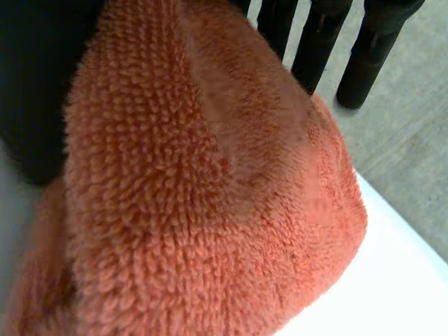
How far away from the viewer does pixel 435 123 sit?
1.795ft

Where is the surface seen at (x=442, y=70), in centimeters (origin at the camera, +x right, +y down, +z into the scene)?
(38.3, -17.1, 54.2)

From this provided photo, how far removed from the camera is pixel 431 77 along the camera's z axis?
552 mm

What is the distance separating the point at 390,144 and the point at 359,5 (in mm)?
288

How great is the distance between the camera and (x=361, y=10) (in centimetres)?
61.8

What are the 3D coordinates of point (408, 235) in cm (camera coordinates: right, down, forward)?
(29.4, 10.8, 50.5)

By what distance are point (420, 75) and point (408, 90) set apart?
3.2 centimetres

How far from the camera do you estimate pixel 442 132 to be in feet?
1.776

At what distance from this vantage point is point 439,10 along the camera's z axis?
54.6cm

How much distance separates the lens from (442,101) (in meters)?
0.542

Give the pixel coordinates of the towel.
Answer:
(213, 209)

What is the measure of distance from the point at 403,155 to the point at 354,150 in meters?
0.088

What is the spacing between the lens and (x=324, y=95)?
26.01 inches

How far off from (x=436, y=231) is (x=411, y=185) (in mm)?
87

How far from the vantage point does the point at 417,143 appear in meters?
0.562
